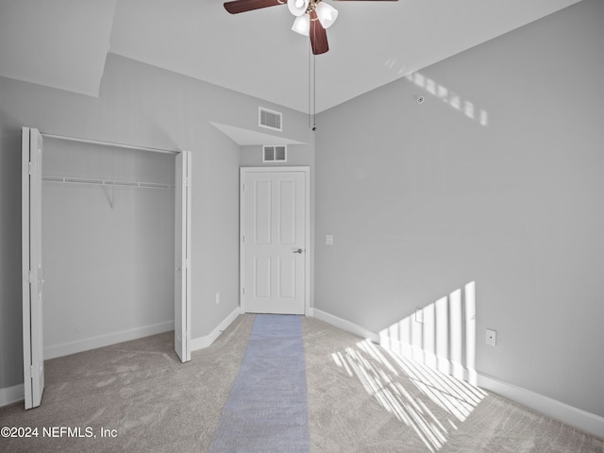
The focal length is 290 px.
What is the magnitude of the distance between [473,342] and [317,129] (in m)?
3.13

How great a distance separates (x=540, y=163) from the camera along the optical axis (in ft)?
7.02

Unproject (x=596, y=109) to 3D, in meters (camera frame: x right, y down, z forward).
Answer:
(1.97, -0.78, 1.91)

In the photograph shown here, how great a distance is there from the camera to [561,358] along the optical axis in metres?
2.06

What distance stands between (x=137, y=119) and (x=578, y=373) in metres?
4.13

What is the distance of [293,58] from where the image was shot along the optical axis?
2.71 meters

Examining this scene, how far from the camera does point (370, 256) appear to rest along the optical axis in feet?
11.2

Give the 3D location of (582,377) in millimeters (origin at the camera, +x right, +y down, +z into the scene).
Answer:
(1940, 1047, 1972)

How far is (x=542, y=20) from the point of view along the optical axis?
2.11 m

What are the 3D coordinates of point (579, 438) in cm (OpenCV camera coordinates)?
(182, 139, 187)

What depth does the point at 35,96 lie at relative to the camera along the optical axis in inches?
89.4

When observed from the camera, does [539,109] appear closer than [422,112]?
Yes

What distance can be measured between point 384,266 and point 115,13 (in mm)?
3295

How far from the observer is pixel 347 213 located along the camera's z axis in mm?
3660

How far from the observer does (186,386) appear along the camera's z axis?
240 centimetres

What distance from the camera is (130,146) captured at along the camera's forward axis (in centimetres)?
272

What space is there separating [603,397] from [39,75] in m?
4.62

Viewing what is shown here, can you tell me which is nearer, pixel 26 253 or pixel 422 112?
pixel 26 253

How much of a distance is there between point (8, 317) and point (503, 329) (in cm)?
395

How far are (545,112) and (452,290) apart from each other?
1.58 metres

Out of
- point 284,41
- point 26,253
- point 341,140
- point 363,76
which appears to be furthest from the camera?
point 341,140

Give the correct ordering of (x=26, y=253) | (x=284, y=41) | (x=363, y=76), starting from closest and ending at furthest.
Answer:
(x=26, y=253), (x=284, y=41), (x=363, y=76)

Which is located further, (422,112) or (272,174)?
(272,174)
